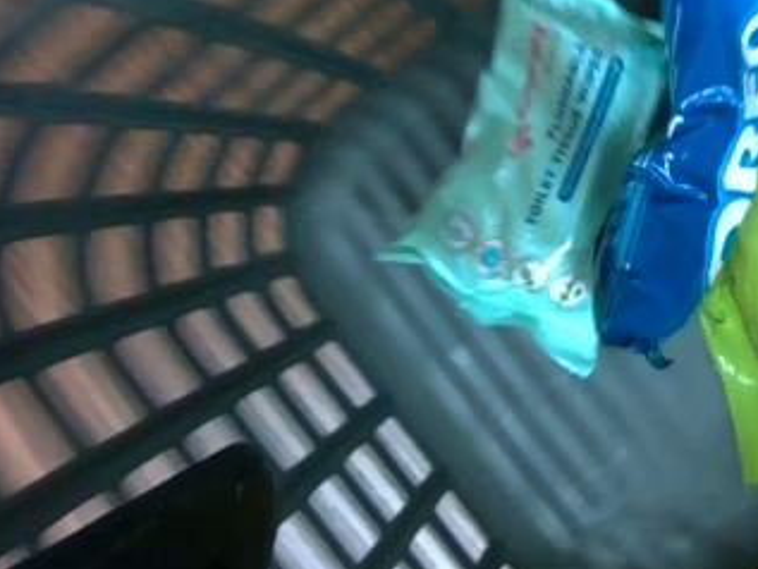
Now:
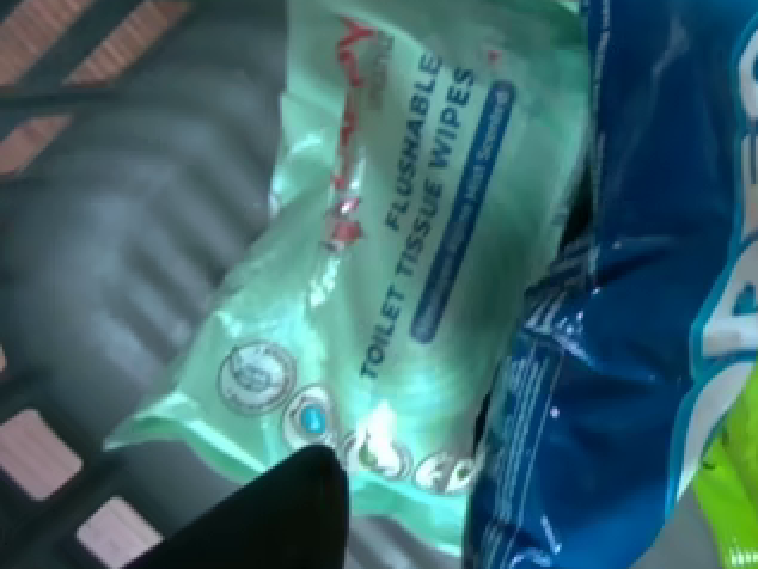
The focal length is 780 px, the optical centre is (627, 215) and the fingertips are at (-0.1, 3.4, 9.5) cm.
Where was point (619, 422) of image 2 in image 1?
[680, 215]
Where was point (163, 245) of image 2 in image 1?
[377, 183]
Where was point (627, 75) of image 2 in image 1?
[691, 39]
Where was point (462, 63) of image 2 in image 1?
[597, 46]
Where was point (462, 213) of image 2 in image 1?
[592, 127]
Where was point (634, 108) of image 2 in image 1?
[694, 53]
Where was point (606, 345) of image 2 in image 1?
[675, 173]
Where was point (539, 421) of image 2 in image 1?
[640, 212]
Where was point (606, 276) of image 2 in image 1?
[676, 135]
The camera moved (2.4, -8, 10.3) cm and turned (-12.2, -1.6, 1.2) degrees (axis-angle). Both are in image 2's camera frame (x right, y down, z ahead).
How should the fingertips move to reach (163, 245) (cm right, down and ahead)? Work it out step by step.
In image 1: (377, 183)
Lens distortion: small
Corrected for the turn = (377, 183) rotated by (12.2, 1.6, -1.2) degrees = (391, 19)
Shift in x = 391 - 163 = 228 px
Pixels from centre = 391 - 627 = -236 px
Depth = (focal length * move right - pixels from centre * move ahead) / shift = (780 * 2.4 - (-236) * 10.3) / 228 = (1872 - (-2430.8)) / 228 = 4302.8 / 228 = 18.9 cm
Right of the camera: about -11.4 cm
Down from the camera: about 0.7 cm
Offset = (right, down, depth) - fingertips = (-11.4, 0.7, 18.9) - (-0.1, 3.4, 9.5) = (-11.3, -2.7, 9.4) cm
Would closing now pinch that exact spot? no
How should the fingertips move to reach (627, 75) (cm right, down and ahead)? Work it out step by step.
In image 1: (691, 39)
Lens distortion: small
Corrected for the turn = (691, 39) rotated by (12.2, 1.6, -1.2) degrees = (713, -150)
Shift in y = -150 - 75 = -225 px
Pixels from centre = -150 - 215 = -365 px
Depth = (focal length * move down - pixels from centre * move ahead) / shift = (780 * (-8) - (-365) * 10.3) / (-225) = (-6240 - (-3759.5)) / (-225) = -2480.5 / (-225) = 11.0 cm
Right of the camera = (x - centre x) * depth / focal length = (627 - 627) * 11.0 / 780 = 0.0 cm
Down from the camera = (y - centre y) * depth / focal length = (75 - 215) * 11.0 / 780 = -2.0 cm
Offset = (right, down, depth) - fingertips = (0.0, -2.0, 11.0) - (-0.1, 3.4, 9.5) = (0.1, -5.4, 1.5) cm
Would closing now pinch that exact spot? no
